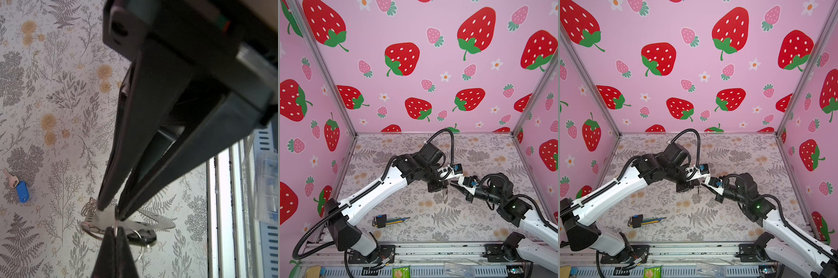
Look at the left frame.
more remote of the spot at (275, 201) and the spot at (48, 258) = the spot at (275, 201)
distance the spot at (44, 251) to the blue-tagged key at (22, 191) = 0.127 m
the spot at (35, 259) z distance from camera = 0.283 m
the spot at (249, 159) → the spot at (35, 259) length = 0.484 m
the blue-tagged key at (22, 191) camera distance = 0.301 m
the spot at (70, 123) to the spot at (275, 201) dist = 0.445 m
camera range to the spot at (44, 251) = 0.287 m
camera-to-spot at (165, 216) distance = 0.323 m
